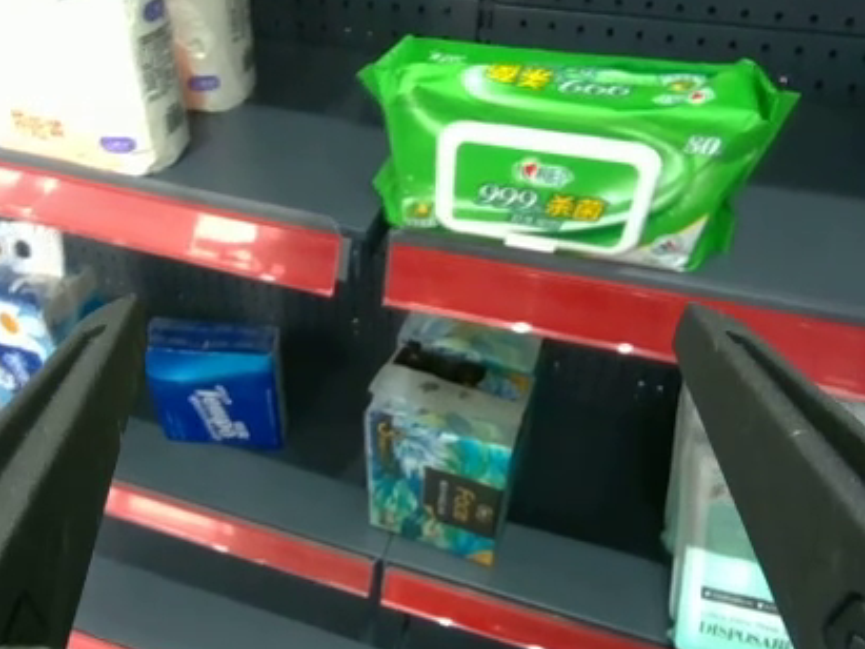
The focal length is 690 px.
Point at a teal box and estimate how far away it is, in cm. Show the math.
Position in the image: (449, 439)
Opposite edges: (364, 418), (512, 451)
Span in pixels = √((512 - 364)² + (451 - 418)²) = 152 px
True span ≈ 13.0 cm
Depth = focal length × true span / span in pixels = 690 × 13.0 / 152 = 59.0 cm
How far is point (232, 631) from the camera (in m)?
1.04
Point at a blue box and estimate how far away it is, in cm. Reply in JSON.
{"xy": [213, 380], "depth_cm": 73.9}
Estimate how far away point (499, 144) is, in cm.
36.4
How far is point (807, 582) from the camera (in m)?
0.09
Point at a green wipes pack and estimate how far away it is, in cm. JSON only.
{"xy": [575, 150], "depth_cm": 35.5}
